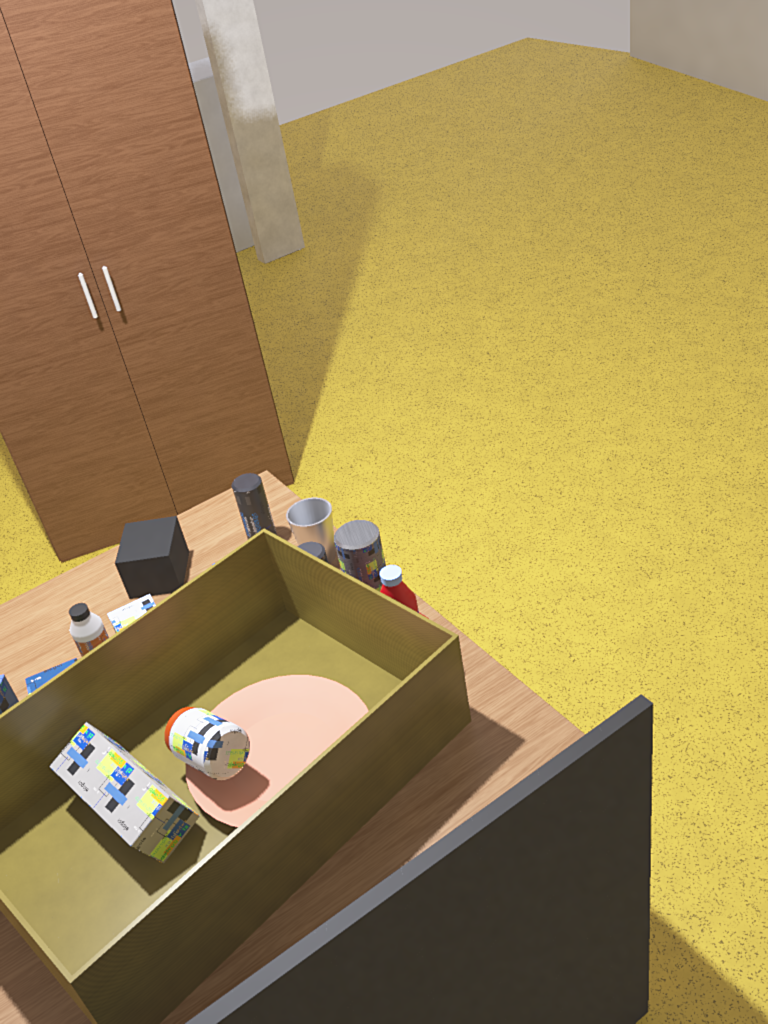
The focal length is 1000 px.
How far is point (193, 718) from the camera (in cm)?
135.9
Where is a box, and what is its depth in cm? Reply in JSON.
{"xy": [152, 557], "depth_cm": 168.8}
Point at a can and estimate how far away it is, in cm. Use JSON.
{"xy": [253, 504], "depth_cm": 173.5}
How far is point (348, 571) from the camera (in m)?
1.624
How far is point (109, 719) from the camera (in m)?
1.458
